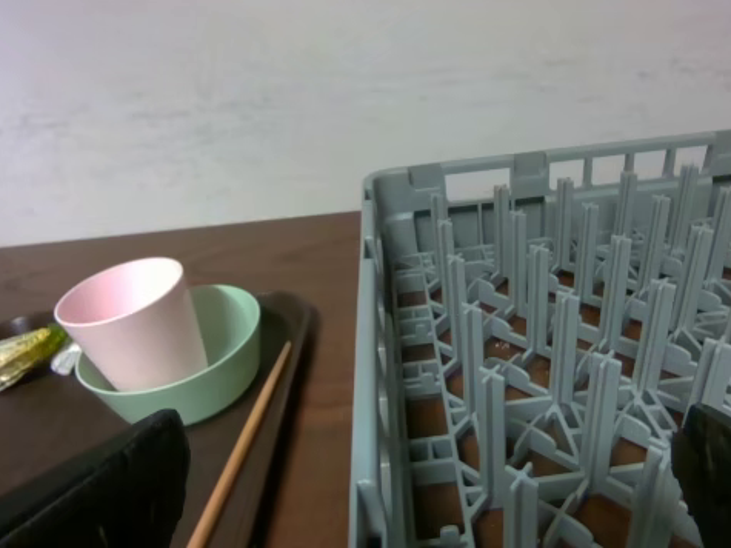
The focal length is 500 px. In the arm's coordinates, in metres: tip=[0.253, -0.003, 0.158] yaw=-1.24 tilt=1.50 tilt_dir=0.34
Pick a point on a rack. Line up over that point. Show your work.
Rack: pixel (630, 302)
Where the gripper would land: below the picture
Offset right in the picture ≈ 0.133 m
Offset up in the picture ≈ 0.244 m
Picture right, in the arm's axes = (cos(yaw), sin(yaw)) = (cos(-1.24), sin(-1.24)) = (0.325, -0.946)
Picture up, in the arm's axes = (-sin(yaw), cos(yaw)) = (0.946, 0.325)
Move = offset right · picture right + offset up · picture up = 0.133 · (0.325, -0.946) + 0.244 · (0.946, 0.325) = (0.274, -0.047) m
New position = tip + move = (0.253, -0.003) + (0.274, -0.047) = (0.527, -0.050) m
Distance to move = √(0.274² + (-0.047)²) = 0.278 m
Already lined up (within 0.02 m)? 0.278 ≥ 0.02, so no
